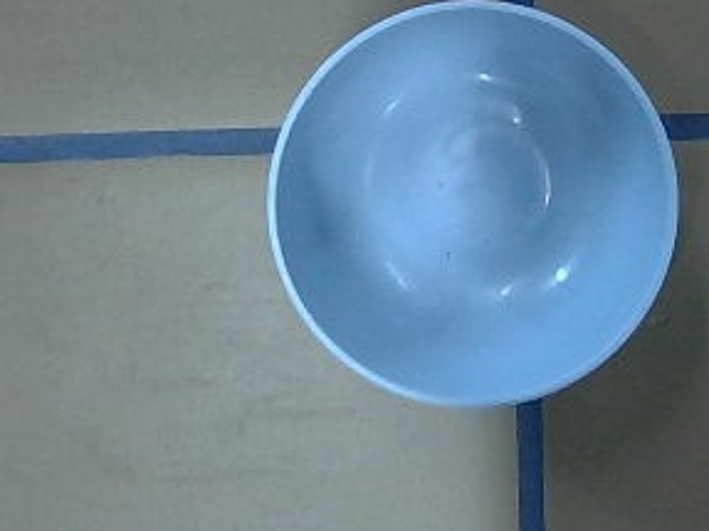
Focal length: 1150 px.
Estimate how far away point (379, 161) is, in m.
0.425
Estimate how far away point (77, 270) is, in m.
0.436
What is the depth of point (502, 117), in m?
0.428
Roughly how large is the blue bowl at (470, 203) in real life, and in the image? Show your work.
True size ≈ 13.6 cm
Edge pixels: (270, 202), (675, 202)
Size in pixels = 675 − 270 = 405 px
